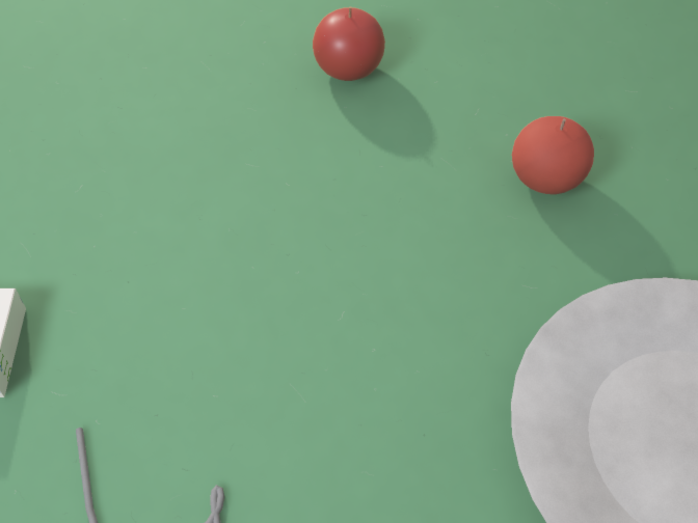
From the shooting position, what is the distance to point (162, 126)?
0.74 metres

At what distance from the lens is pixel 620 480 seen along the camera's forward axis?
1.830ft

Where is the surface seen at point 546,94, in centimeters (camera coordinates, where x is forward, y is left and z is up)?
(78.4, -18.4, 15.6)

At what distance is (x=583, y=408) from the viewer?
0.59m

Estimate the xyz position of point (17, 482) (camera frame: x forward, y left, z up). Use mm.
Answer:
(544, 222, -148)

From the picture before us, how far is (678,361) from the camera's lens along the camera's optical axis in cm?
61.4

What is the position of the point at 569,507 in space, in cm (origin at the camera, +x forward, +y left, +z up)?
(53.5, -14.0, -15.7)

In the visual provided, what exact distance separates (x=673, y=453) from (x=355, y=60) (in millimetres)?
416

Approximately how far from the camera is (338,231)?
679 millimetres

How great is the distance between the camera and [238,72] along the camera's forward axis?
31.13 inches

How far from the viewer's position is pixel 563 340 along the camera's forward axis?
0.61 meters

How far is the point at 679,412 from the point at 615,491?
8.0 cm

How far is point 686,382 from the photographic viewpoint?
0.60 meters

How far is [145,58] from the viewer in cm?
79.9
